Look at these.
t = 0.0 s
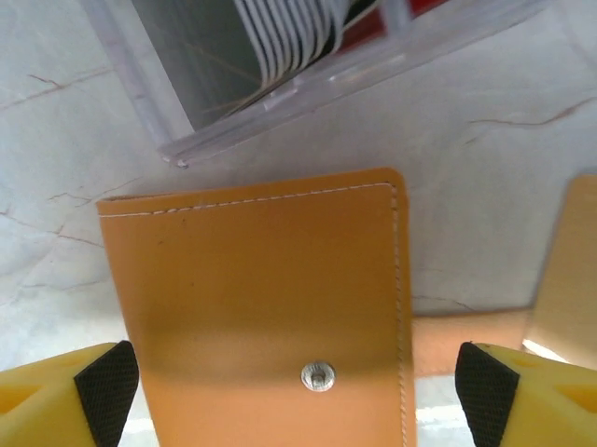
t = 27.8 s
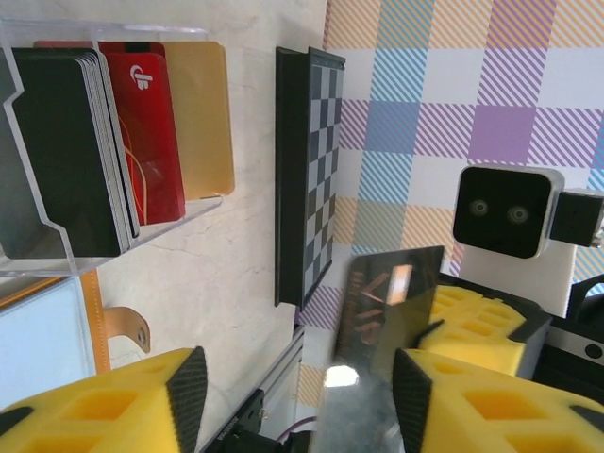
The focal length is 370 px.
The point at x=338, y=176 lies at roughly 68.9cm from the camera.
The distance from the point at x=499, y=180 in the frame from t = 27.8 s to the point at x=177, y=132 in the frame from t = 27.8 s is 16.6cm.
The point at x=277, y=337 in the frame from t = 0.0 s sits 9.4cm from the camera.
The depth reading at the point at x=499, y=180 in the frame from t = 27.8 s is 17.7cm.
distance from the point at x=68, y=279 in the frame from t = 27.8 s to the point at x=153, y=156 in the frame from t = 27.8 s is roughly 9.3cm
